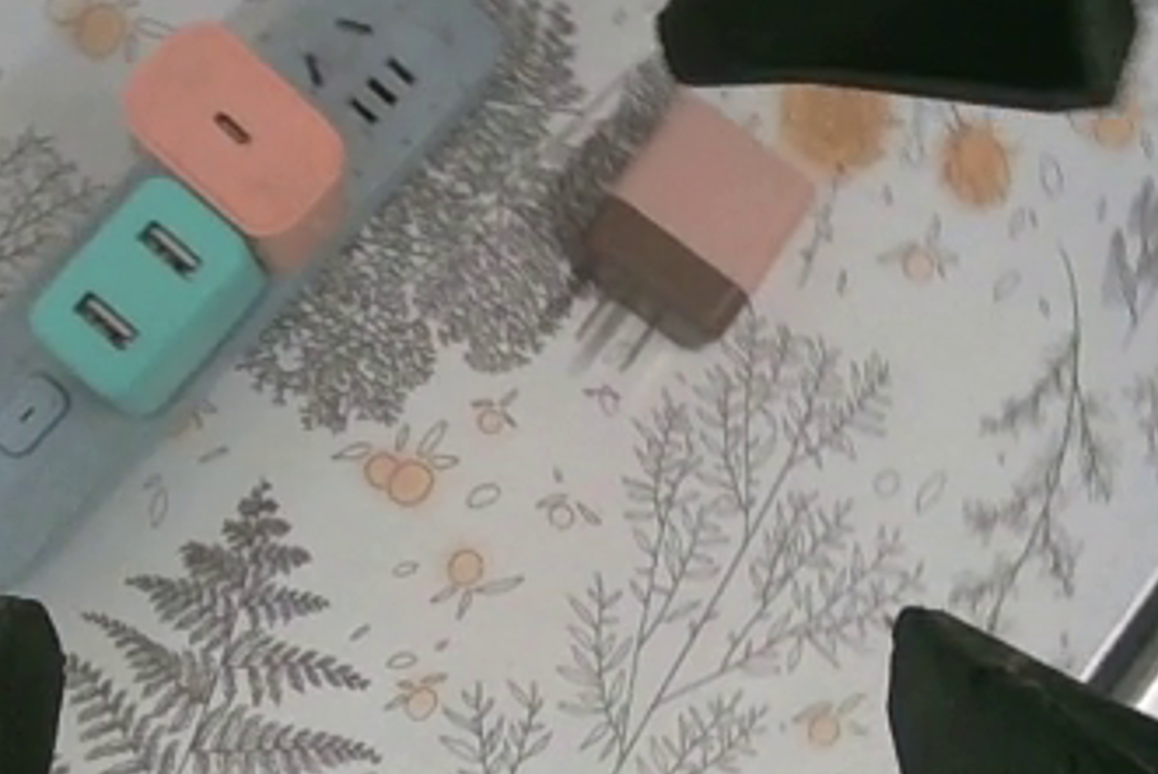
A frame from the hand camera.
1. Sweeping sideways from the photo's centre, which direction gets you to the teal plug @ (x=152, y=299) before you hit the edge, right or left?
Left.
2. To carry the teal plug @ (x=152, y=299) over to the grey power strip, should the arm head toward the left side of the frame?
No.
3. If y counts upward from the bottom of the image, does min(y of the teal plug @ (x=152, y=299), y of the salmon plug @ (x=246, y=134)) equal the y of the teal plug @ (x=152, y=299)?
Yes.
